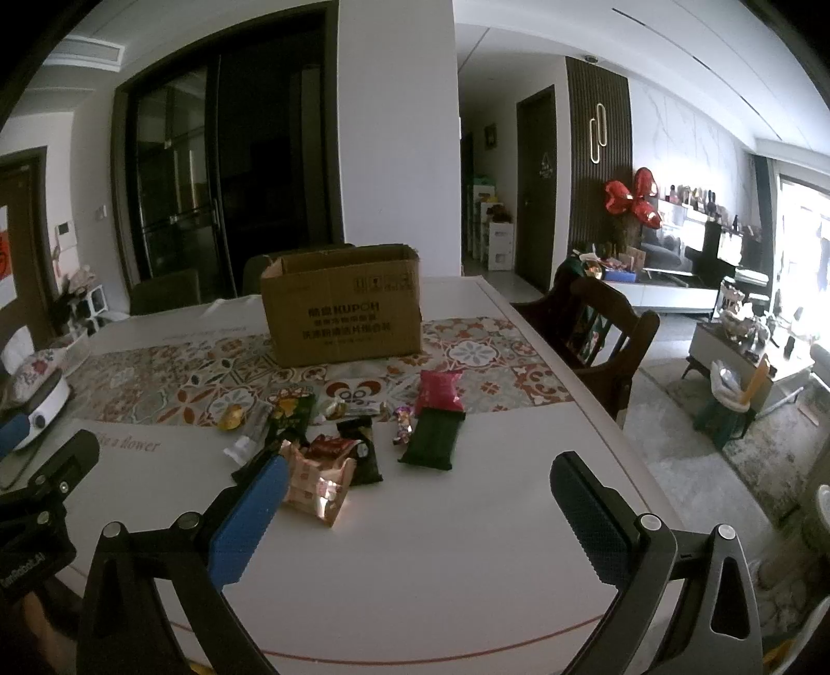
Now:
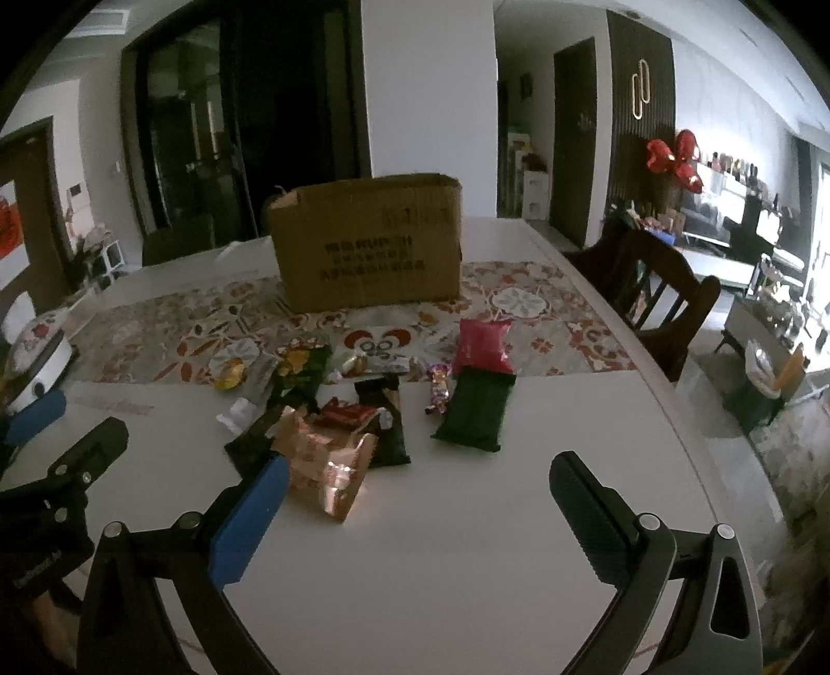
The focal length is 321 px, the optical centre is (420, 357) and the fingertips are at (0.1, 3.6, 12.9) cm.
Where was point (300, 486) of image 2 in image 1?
[297, 498]
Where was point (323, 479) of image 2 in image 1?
[316, 491]
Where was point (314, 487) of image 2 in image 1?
[309, 498]
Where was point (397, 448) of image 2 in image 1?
[371, 469]
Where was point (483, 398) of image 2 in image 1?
[439, 430]
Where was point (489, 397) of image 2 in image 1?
[444, 429]
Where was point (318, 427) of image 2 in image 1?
[309, 456]
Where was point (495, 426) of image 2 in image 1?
[448, 450]
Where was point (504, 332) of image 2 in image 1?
[457, 379]
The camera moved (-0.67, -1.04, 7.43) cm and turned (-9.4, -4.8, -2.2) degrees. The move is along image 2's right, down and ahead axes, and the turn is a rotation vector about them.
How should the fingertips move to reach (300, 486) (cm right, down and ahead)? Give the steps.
Same point in image 1: (297, 498)
Lens distortion: too large to triangulate
Depth ≈ 19.1 cm
Right of the camera ≈ -8.0 cm
Down from the camera ≈ 8.6 cm
From the fingertips = (right, down, depth) - fingertips = (-8.0, 8.6, 19.1) - (0.1, 3.6, 12.9) = (-8.1, 5.0, 6.2) cm
Between the fingers? no
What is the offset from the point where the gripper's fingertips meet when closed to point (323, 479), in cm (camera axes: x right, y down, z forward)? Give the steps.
Same point in image 1: (316, 491)
Lens distortion: too large to triangulate
Depth ≈ 19.0 cm
Right of the camera ≈ -6.2 cm
Down from the camera ≈ 7.9 cm
From the fingertips = (right, down, depth) - fingertips = (-6.2, 7.9, 19.0) - (0.1, 3.6, 12.9) = (-6.3, 4.3, 6.1) cm
Between the fingers? no
